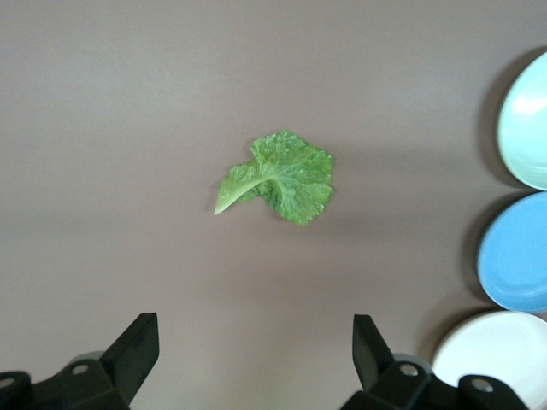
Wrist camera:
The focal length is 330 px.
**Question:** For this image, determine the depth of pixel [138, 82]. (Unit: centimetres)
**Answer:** About 42.1 centimetres from the camera.

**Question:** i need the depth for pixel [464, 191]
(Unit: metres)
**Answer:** Looks like 0.490 metres.

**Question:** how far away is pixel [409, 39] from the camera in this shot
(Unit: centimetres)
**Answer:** Roughly 43.0 centimetres.

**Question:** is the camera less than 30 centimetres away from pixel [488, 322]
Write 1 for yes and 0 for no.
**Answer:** 0

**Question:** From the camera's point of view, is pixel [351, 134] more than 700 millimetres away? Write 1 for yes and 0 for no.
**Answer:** 0

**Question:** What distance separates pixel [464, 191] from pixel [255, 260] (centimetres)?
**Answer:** They're about 32.9 centimetres apart.

